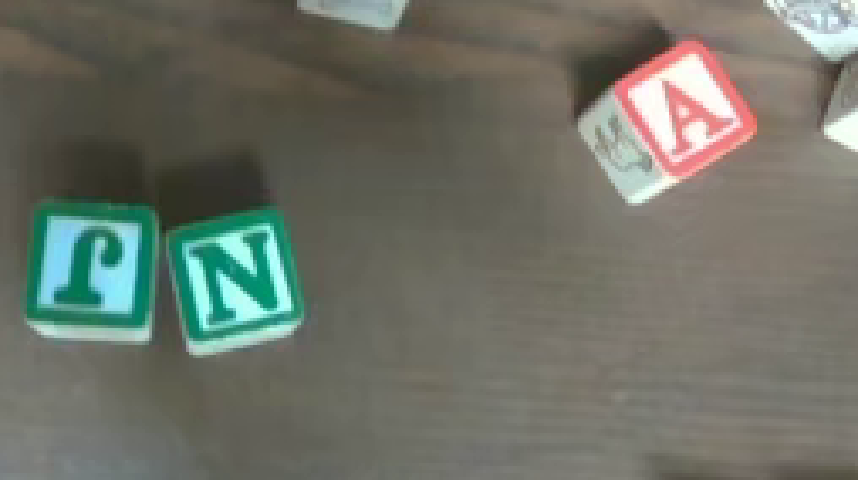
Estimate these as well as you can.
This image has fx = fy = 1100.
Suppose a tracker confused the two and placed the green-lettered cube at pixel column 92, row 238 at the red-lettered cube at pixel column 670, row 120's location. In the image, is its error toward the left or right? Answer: right
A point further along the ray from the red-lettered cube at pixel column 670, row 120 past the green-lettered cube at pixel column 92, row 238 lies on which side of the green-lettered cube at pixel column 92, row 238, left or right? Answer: left
